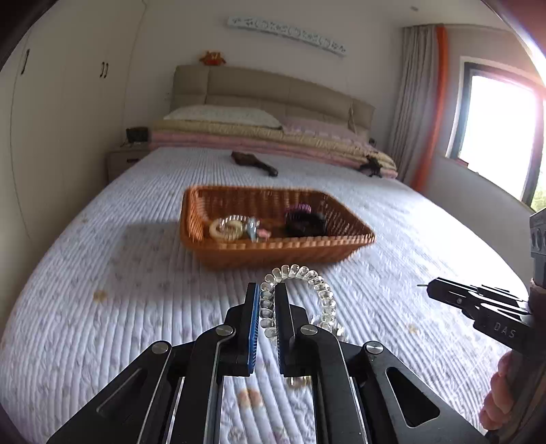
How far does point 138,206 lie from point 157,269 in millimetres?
215

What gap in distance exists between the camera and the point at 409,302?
27.1 centimetres

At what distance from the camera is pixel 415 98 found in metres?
1.497

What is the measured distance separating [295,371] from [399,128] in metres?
2.597

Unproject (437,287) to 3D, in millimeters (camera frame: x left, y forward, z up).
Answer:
(-154, 142, -48)

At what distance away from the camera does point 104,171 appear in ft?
4.124

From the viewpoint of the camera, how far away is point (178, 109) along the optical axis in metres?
1.059

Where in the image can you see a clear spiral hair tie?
[300,293]

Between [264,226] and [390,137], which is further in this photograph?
[390,137]

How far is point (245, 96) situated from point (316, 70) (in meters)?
0.780

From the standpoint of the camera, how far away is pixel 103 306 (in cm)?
17.8

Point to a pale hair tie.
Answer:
(226, 226)

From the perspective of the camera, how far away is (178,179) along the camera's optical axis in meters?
0.551

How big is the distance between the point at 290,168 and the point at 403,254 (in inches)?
24.48

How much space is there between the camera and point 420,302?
27.2 cm

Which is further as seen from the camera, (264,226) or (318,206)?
(318,206)

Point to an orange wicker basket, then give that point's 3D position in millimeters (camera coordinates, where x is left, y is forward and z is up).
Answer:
(273,252), at (-5, 253, -23)

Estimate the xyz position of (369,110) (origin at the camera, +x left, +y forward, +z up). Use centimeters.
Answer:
(-101.7, 169.2, 125.3)

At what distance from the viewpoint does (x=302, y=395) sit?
0.489 ft

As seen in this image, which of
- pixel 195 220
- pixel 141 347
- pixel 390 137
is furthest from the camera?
pixel 390 137
